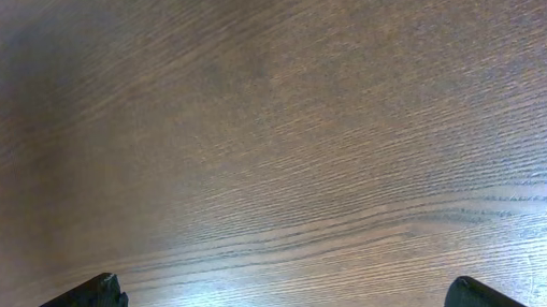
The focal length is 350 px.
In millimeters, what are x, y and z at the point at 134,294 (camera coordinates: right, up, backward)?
(-142, -145, -356)

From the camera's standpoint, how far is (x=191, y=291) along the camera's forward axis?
326 millimetres

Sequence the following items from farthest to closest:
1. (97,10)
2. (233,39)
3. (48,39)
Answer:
1. (48,39)
2. (97,10)
3. (233,39)

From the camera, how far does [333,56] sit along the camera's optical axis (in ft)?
0.779

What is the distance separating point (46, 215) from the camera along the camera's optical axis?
1.245ft

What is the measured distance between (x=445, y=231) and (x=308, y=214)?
9.7cm

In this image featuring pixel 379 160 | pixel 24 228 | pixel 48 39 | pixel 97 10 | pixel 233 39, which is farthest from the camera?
pixel 24 228

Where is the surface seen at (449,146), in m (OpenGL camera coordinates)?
(0.114, 0.004, -0.221)

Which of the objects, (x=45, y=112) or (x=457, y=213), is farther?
(x=45, y=112)

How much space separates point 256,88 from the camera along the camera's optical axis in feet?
0.862

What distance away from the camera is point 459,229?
0.229m

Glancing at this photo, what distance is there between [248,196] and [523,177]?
191mm

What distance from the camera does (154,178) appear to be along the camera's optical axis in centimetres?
31.5

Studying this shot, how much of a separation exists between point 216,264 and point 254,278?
0.037 m

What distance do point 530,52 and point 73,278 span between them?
0.459 meters

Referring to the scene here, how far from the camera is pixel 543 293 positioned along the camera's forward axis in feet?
0.714

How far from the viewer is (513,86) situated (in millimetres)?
203

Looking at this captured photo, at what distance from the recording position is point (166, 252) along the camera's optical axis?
1.076 feet

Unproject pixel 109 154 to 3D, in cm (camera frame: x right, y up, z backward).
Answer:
(-15.3, -0.1, -32.9)

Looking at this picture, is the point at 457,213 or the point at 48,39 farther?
the point at 48,39

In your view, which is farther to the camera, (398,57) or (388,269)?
(388,269)

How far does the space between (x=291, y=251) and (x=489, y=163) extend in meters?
0.156

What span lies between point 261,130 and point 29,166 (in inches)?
10.72
